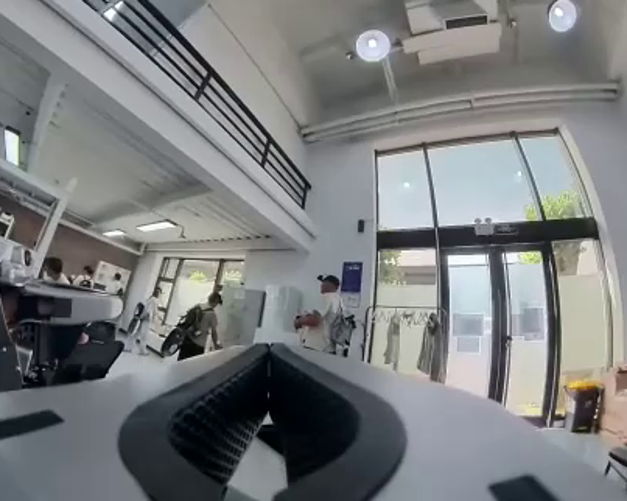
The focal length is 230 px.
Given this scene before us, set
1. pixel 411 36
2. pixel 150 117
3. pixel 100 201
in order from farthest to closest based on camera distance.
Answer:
pixel 100 201
pixel 411 36
pixel 150 117

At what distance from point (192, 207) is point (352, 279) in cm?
257.6

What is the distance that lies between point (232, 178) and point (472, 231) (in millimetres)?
3211

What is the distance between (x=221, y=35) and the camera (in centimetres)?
232.4

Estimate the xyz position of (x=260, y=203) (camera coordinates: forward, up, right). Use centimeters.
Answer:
(258.6, 54.0, -59.4)

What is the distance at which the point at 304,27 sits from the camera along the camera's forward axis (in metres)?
3.003

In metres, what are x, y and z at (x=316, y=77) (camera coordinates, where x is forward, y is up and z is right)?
(3.943, 3.363, 0.163)

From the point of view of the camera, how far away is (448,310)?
2.934 m

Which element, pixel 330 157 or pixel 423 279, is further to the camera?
pixel 330 157

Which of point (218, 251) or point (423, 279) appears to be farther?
point (218, 251)

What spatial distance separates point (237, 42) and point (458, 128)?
12.159 ft

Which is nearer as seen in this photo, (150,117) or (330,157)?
(150,117)

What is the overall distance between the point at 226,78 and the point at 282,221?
6.770ft

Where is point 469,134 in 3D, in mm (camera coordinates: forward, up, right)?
(3429, 1866, 2674)

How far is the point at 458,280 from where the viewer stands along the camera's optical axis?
3011 mm

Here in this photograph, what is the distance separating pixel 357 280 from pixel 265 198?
66.58 inches

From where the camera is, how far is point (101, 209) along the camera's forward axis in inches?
143.65

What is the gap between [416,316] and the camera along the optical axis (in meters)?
2.888

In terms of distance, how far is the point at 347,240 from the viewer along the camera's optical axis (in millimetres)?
3577

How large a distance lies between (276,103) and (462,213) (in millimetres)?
3407

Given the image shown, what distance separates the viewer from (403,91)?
12.567 feet

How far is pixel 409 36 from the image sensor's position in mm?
2663

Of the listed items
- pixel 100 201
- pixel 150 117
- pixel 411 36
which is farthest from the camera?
pixel 100 201
